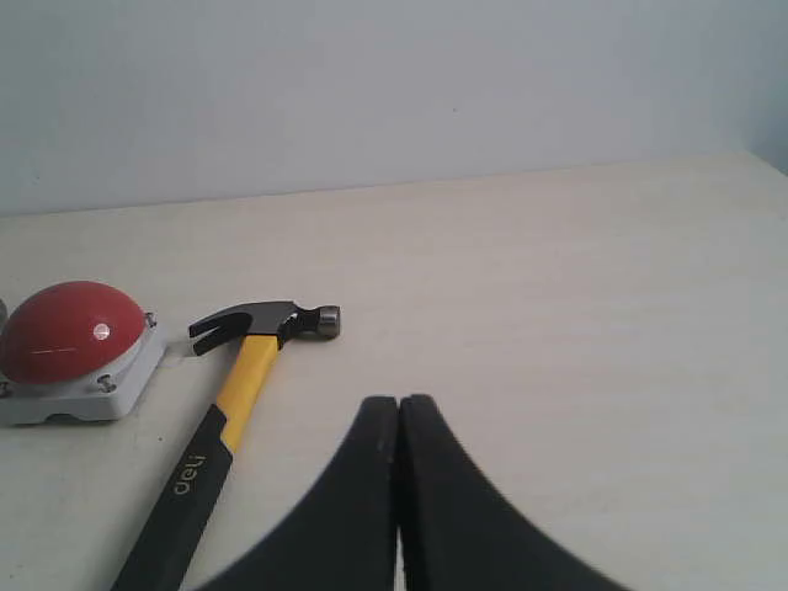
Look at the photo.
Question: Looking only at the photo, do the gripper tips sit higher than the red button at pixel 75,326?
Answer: No

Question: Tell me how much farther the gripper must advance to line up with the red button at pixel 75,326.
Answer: Around 26.2 centimetres

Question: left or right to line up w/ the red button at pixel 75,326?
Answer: Left

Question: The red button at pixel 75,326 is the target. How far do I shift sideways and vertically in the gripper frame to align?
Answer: Left: 20.5 centimetres and down: 9.9 centimetres

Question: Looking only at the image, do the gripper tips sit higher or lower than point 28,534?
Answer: Higher

